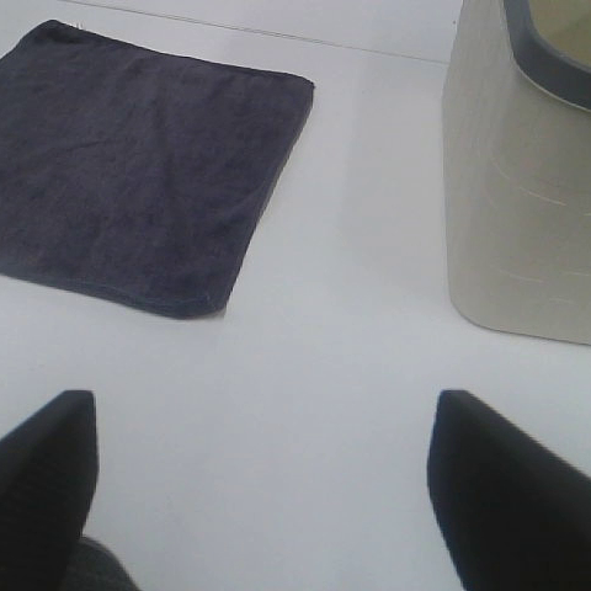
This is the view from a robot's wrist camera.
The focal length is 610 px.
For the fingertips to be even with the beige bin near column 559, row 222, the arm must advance 22.9 cm.
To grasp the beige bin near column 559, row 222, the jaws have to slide right.
